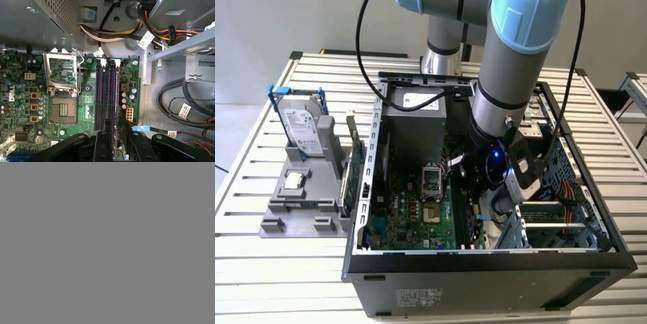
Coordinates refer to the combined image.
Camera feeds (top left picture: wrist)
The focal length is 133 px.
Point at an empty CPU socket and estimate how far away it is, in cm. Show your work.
Location: (63, 112)
Edges: (50, 109), (75, 111)
Apparent size = √((75 − 50)² + (111 − 109)²) = 25 px
Real size ≈ 4.0 cm
Depth = focal length × real size / apparent size = 133 × 4.0 / 25 = 21.3 cm
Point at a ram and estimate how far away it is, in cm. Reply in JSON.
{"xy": [116, 93], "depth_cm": 20.0}
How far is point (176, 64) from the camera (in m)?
0.226
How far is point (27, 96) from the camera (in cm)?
21.3
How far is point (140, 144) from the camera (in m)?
0.094
